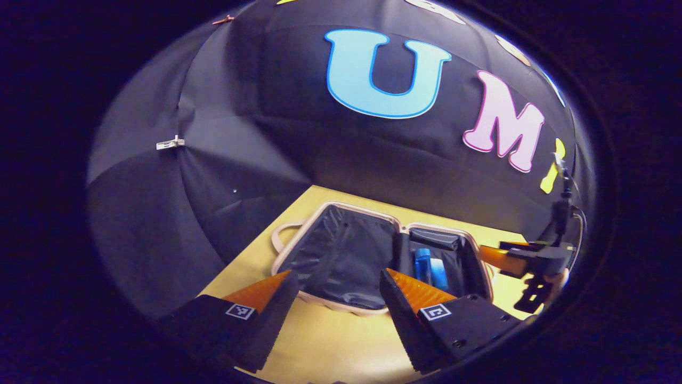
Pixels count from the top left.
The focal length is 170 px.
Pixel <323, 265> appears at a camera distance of 12.5 inches.
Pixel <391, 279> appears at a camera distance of 5.0 inches.
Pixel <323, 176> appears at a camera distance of 24.1 inches.
